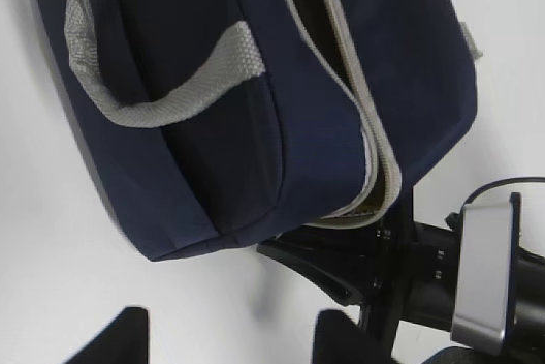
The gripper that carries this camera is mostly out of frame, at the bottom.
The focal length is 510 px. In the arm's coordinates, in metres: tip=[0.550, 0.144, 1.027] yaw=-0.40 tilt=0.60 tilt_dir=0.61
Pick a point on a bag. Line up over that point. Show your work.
Bag: pixel (295, 125)
Where the gripper would land: (104, 310)
Gap right in the picture ≈ 0.043 m
Gap up in the picture ≈ 0.078 m
Picture right, in the arm's axes = (cos(yaw), sin(yaw)) = (cos(-0.40), sin(-0.40)) = (0.921, -0.389)
Picture up, in the arm's axes = (-sin(yaw), cos(yaw)) = (0.389, 0.921)
Move = gap right × picture right + gap up × picture up = 0.043 × (0.921, -0.389) + 0.078 × (0.389, 0.921) = (0.070, 0.055) m
Goal = tip + move = (0.550, 0.144) + (0.070, 0.055) = (0.620, 0.199) m
Distance to move = √(0.070² + 0.055²) = 0.089 m
Lined up to begin with (within 0.02 m)? 0.089 ≥ 0.02, so no
